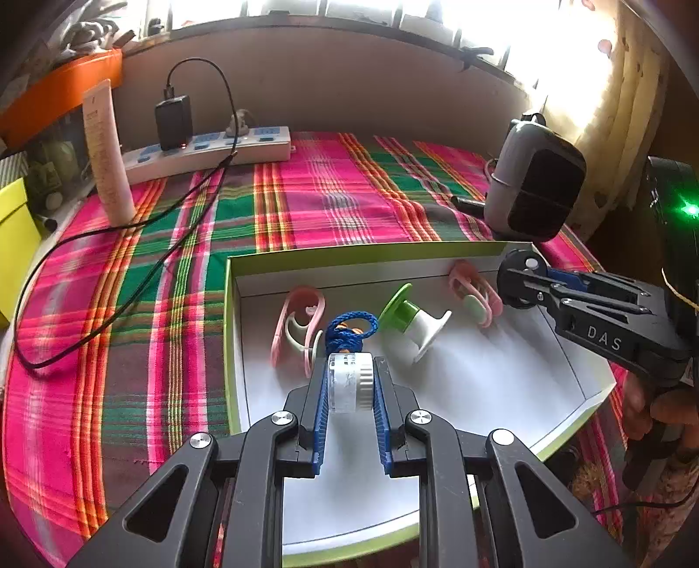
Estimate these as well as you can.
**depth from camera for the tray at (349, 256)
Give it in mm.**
It's 158 mm away.

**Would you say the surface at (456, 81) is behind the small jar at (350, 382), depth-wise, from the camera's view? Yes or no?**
yes

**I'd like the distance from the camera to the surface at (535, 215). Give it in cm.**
I'd estimate 22.7 cm.

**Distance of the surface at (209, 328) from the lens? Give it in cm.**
Roughly 14.4 cm from the viewpoint.

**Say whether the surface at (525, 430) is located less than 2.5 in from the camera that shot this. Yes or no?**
no

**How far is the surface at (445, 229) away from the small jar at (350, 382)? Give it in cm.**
Around 19.6 cm, point to point.

